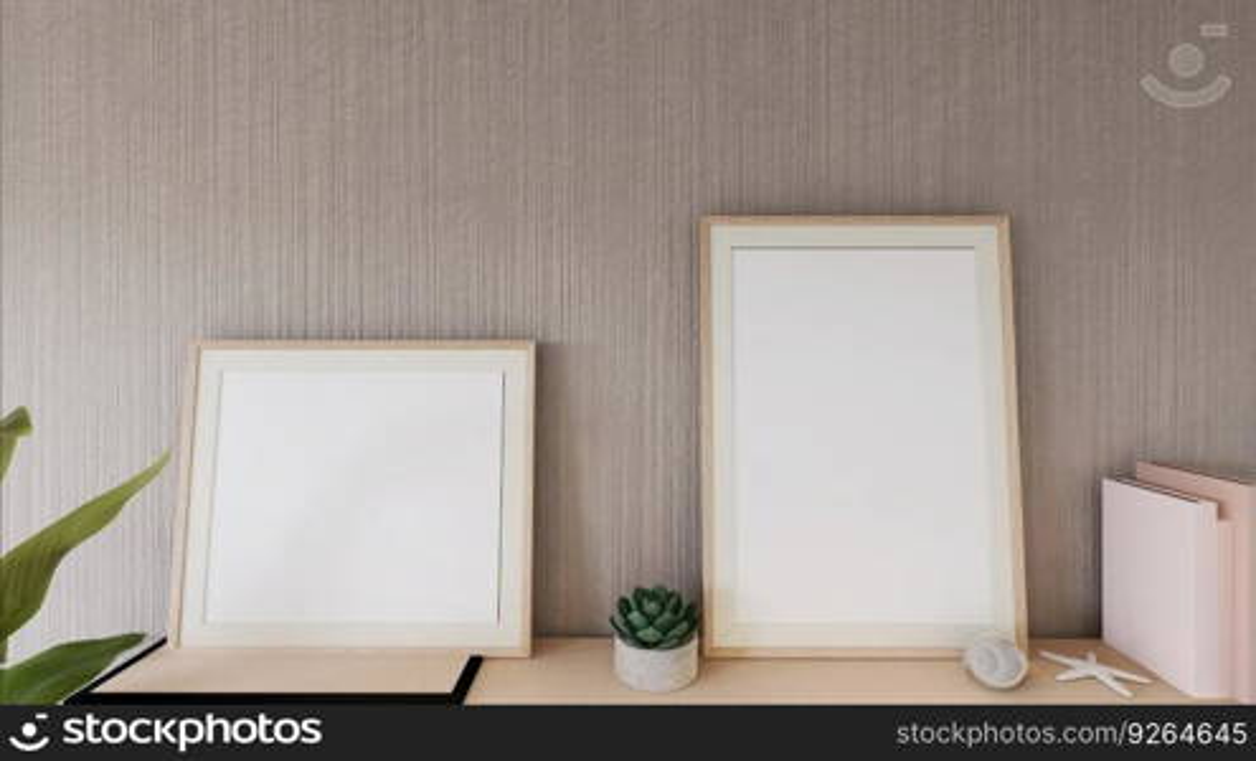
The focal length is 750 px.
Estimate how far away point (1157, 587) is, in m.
0.96
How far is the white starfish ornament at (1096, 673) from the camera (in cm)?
98.8
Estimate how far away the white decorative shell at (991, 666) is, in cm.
95.3
